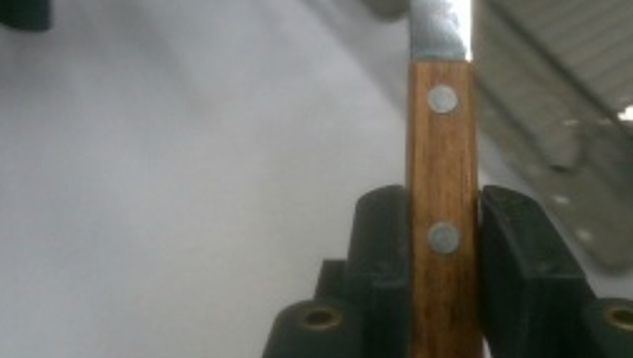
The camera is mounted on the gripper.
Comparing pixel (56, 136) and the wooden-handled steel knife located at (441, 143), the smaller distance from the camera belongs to the wooden-handled steel knife located at (441, 143).
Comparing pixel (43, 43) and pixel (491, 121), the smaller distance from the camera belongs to pixel (491, 121).
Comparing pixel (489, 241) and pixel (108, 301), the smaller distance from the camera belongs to pixel (489, 241).
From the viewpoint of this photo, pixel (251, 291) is nine inches away.
